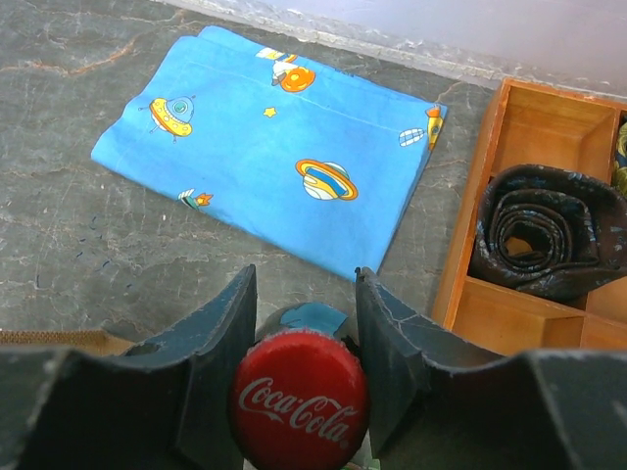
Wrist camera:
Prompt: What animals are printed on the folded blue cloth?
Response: The folded blue cloth has space pictures such as a planet and a flying saucer, not animals.

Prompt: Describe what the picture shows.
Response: A black gripper is at a red Coca-Cola cap, with a folded blue space-print cloth and a wooden compartment box holding a dark roll on a grey surface beyond it.

Prompt: Is it the case that pixel 126,220 lies farther from the camera than pixel 490,265? (yes/no)
Response: Yes.

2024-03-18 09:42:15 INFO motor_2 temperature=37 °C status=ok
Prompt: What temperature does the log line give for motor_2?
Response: The log line gives a temperature of 37 °C for motor_2.

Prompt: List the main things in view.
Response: Black gripper, red Coca-Cola cap, folded blue cloth, wooden compartment box, dark roll

Prompt: Which of these two is further from the camera: pixel 89,296, the red cap at pixel 301,401?
Response: Pixel 89,296.

